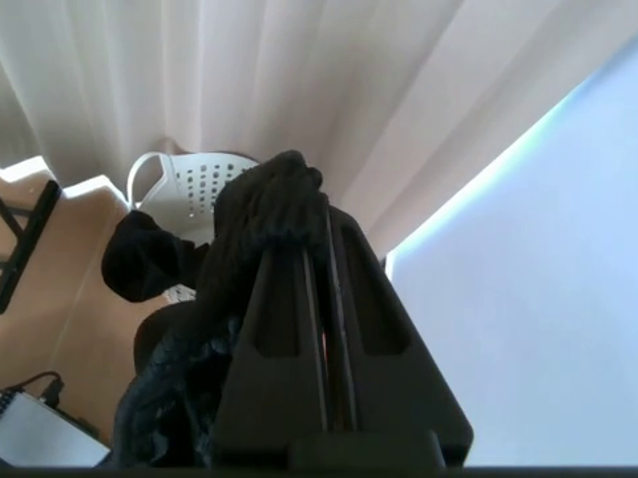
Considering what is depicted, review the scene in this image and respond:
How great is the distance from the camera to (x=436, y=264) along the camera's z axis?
1.038 meters

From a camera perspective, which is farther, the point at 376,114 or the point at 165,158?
the point at 165,158

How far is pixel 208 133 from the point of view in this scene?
0.977m

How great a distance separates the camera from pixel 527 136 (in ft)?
2.704

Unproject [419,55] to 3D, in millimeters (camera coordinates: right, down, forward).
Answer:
(157, -289, 701)

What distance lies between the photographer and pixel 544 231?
0.727 m

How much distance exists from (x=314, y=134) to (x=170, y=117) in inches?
13.38

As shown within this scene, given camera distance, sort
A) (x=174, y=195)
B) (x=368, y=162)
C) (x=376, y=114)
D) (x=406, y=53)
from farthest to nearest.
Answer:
(x=174, y=195)
(x=368, y=162)
(x=376, y=114)
(x=406, y=53)

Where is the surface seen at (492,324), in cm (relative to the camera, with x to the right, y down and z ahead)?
(30.1, 14.9, 78.7)

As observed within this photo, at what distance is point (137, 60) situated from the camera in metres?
0.810

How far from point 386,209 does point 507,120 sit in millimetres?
396

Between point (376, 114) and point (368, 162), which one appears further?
point (368, 162)

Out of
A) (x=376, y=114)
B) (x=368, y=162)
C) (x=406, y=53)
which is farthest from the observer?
(x=368, y=162)

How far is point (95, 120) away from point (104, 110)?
0.123m

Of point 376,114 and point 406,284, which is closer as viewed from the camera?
point 376,114

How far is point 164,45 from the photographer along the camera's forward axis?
0.801m

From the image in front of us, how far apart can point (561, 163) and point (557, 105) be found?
0.104m

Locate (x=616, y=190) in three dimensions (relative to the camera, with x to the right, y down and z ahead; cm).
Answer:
(39.7, -6.5, 61.9)

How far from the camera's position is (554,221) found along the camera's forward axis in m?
0.710

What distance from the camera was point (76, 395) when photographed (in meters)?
1.037

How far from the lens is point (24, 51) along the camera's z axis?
829 mm

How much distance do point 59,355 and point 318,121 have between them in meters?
0.869

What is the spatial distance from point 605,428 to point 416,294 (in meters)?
0.582
